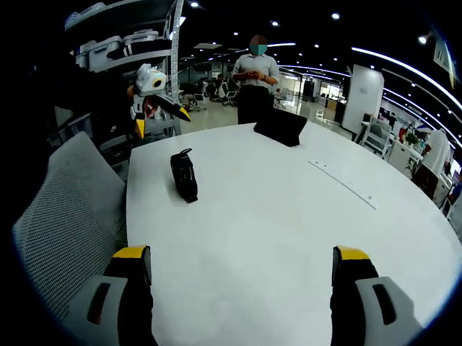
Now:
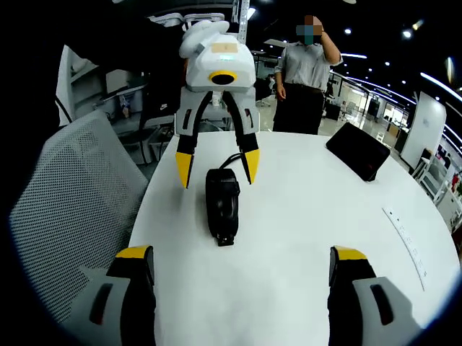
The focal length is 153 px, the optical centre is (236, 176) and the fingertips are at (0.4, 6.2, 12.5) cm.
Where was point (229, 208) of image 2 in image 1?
[188, 173]
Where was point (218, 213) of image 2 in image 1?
[182, 177]
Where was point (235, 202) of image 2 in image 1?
[191, 169]
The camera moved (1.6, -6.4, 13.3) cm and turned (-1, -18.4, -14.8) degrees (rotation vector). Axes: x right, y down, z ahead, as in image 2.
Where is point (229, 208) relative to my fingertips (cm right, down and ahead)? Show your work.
Same point in image 1: (188, 173)
Lens distortion: small
Without the rotation = (188, 173) rotated by (1, 18.4, 14.8) degrees = (241, 165)
Shift in y = 165 − 208 = -43 px
Pixels from centre = 165 − 176 = -11 px
Depth = (focal length × move down − pixels from centre × move ahead) / shift = (153 × (-6.4) − (-11) × 13.3) / (-43) = (-979.2 − (-146.3)) / (-43) = -832.9 / (-43) = 19.4 cm
Right of the camera = (x − centre x) × depth / focal length = (229 − 236) × 19.4 / 153 = -0.9 cm
Down from the camera = (y − centre y) × depth / focal length = (208 − 176) × 19.4 / 153 = 4.1 cm
Offset = (right, down, depth) − fingertips = (-0.9, 4.1, 19.4) − (0.4, 6.2, 12.5) = (-1.3, -2.1, 6.9) cm
Between the fingers? no
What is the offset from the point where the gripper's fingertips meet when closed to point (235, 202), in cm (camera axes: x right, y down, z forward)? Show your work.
Same point in image 1: (191, 169)
Lens distortion: small
Without the rotation = (191, 169) rotated by (1, 18.4, 14.8) degrees = (244, 162)
Shift in y = 162 − 202 = -40 px
Pixels from centre = 162 − 176 = -14 px
Depth = (focal length × move down − pixels from centre × move ahead) / shift = (153 × (-6.4) − (-14) × 13.3) / (-40) = (-979.2 − (-186.2)) / (-40) = -793 / (-40) = 19.8 cm
Right of the camera = (x − centre x) × depth / focal length = (235 − 236) × 19.8 / 153 = -0.1 cm
Down from the camera = (y − centre y) × depth / focal length = (202 − 176) × 19.8 / 153 = 3.4 cm
Offset = (right, down, depth) − fingertips = (-0.1, 3.4, 19.8) − (0.4, 6.2, 12.5) = (-0.5, -2.8, 7.3) cm
Between the fingers? no
